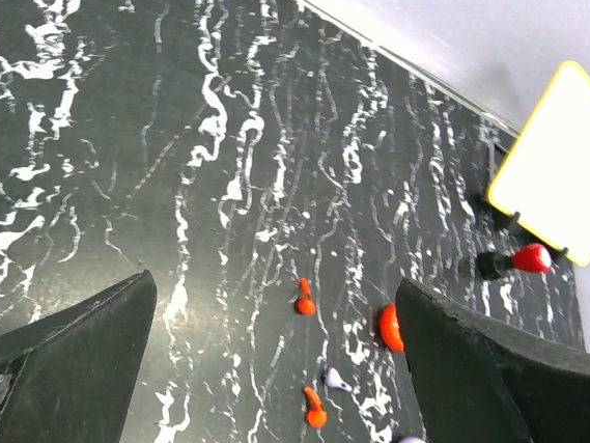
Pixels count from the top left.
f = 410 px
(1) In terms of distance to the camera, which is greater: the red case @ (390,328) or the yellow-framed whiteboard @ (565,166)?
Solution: the yellow-framed whiteboard
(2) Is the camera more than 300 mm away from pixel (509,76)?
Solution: yes
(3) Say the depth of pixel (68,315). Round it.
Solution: 10 cm
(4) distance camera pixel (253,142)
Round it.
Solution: 38 cm
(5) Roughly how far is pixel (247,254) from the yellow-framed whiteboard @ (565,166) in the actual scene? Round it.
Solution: 51 cm
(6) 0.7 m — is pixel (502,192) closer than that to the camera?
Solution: yes
